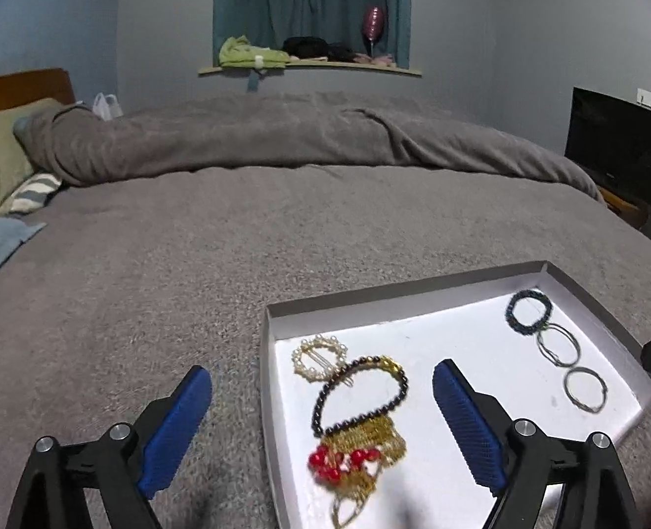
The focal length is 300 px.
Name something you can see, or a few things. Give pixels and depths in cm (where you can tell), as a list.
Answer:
- shallow white box lid [268,379]: 17.1 cm
- blue bead bracelet [528,312]
- dark bead bracelet [362,399]
- pearl ring clip [319,355]
- dark TV screen [620,146]
- grey blanket [174,279]: 29.7 cm

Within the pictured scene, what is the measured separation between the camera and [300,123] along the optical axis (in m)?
0.665

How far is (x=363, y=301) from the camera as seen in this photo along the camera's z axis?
0.236 m

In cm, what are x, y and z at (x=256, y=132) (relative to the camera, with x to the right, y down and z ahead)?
(-15.7, -30.7, 64.8)

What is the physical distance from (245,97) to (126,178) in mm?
647

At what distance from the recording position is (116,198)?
0.529 m

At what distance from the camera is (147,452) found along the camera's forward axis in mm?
59

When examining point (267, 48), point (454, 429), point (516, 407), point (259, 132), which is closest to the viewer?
point (454, 429)

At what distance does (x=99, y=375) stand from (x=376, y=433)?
21.6 centimetres

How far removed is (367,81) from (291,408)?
2.302 m

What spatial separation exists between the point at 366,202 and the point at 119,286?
0.372m

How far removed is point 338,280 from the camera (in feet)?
0.972

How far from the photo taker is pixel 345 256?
13.13 inches

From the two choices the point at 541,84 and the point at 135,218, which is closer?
the point at 135,218

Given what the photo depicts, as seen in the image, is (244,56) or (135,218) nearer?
(135,218)

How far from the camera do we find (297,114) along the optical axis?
2.386ft

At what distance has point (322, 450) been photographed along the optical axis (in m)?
0.146

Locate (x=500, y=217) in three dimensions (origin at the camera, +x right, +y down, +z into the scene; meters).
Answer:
(0.290, -0.082, 0.444)
